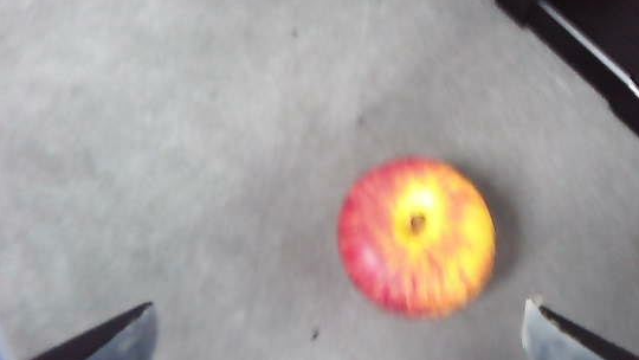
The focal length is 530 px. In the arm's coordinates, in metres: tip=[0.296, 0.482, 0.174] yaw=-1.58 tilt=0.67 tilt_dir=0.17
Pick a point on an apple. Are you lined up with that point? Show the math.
Apple: at (415, 224)
Where the gripper would land if lowered vertically: (384, 344)
Error right in the picture ~ 0.018 m
Error up in the picture ~ 0.047 m
Picture right, in the arm's axes = (cos(yaw), sin(yaw)) = (cos(-1.58), sin(-1.58)) = (-0.009, -1.000)
Picture up, in the arm's axes = (-sin(yaw), cos(yaw)) = (1.000, -0.009)
Move = error right * picture right + error up * picture up = 0.018 * (-0.009, -1.000) + 0.047 * (1.000, -0.009) = (0.047, -0.018) m
New position = tip + move = (0.296, 0.482) + (0.047, -0.018) = (0.343, 0.464) m
Length of the move = sqrt(0.047**2 + (-0.018)**2) = 0.050 m
Lined up (within 0.02 m)? 0.050 >= 0.02, so no
